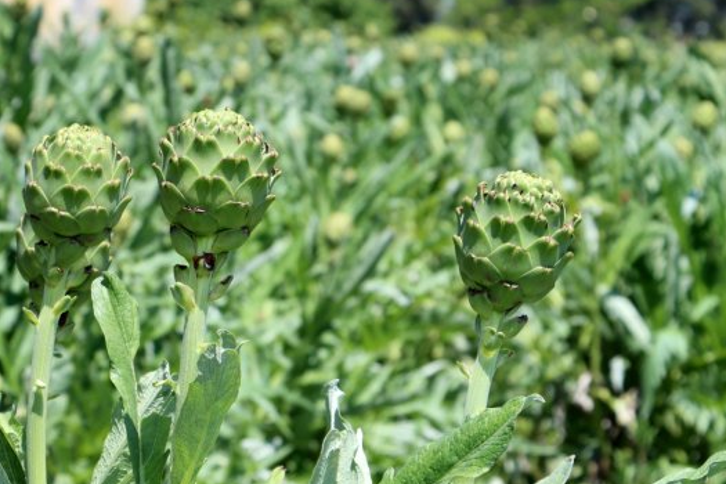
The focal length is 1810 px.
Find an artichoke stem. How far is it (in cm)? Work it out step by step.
Pixel: (192, 338)
Opposite edges: (179, 412), (205, 277)
Apparent size = √((205 − 179)² + (412 − 277)²) = 137 px
Real size ≈ 10.0 cm
Depth = focal length × real size / apparent size = 1810 × 10.0 / 137 = 132.1 cm
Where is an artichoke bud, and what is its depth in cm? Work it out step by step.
Pixel: (215, 184)
Opposite edges: (203, 268), (223, 109)
Apparent size = √((223 − 203)² + (268 − 109)²) = 160 px
Real size ≈ 11.4 cm
Depth = focal length × real size / apparent size = 1810 × 11.4 / 160 = 129.0 cm
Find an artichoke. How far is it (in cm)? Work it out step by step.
Pixel: (71, 208)
Opposite edges: (39, 298), (91, 127)
Apparent size = √((91 − 39)² + (298 − 127)²) = 179 px
Real size ≈ 12.6 cm
Depth = focal length × real size / apparent size = 1810 × 12.6 / 179 = 127.4 cm
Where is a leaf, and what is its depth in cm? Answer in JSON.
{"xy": [199, 427], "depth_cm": 129.9}
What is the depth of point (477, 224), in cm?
129.7
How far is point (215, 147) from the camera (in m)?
1.272
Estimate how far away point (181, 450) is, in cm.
131.2
